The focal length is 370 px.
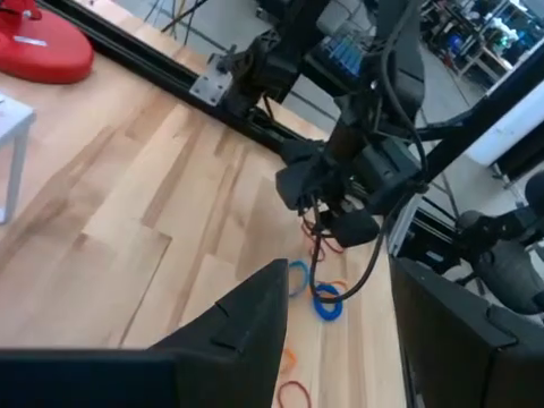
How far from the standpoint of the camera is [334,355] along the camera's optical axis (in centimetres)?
46.4

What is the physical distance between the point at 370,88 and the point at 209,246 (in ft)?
0.899

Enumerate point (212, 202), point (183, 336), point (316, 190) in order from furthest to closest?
point (212, 202) > point (316, 190) > point (183, 336)

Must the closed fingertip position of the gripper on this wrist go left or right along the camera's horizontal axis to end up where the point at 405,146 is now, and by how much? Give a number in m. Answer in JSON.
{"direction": "right", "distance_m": 0.128}

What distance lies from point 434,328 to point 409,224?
2.429ft

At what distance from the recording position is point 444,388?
72 millimetres

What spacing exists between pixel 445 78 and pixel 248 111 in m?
4.976

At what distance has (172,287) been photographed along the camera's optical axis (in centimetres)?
42.1

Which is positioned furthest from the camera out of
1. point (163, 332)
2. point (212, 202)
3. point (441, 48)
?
point (441, 48)

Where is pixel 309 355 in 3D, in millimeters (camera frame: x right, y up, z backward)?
(47, -186, -447)

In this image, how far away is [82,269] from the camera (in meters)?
0.386

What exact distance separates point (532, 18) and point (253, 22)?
352.8 centimetres

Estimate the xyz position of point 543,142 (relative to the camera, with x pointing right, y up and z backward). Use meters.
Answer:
(2.947, 0.674, -3.682)

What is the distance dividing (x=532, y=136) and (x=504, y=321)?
15.570 ft

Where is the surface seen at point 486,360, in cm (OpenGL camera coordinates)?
(3.6, -2.6, -5.8)

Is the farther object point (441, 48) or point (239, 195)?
point (441, 48)

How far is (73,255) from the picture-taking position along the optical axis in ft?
1.283

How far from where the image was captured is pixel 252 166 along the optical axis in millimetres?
632

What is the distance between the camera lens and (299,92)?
9.230 feet

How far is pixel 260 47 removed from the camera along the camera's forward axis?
57.0 cm

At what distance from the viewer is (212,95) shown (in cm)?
66.8

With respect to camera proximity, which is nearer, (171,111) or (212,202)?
(212,202)

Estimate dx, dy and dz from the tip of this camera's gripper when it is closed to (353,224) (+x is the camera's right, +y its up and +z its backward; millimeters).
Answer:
(83, -7, -356)

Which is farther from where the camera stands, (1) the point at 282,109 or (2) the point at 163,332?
(1) the point at 282,109

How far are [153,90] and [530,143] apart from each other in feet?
14.509

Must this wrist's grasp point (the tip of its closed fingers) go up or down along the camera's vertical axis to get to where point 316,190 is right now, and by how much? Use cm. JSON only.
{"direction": "up", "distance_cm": 3.6}

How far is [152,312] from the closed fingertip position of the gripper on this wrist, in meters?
0.331
